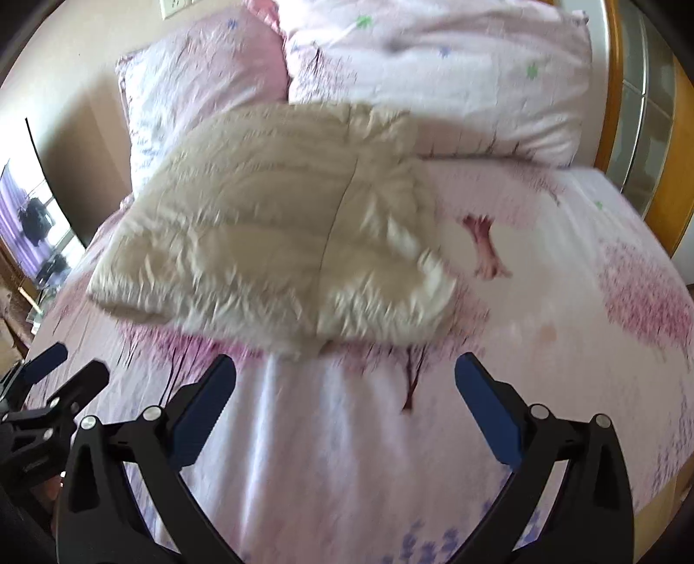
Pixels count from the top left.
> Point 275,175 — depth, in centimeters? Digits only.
16.2
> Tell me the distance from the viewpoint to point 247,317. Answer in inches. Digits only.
5.8
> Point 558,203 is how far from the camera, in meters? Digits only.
0.245
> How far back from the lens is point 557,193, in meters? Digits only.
0.259
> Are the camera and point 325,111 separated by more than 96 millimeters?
Yes.
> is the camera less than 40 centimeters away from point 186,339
Yes.
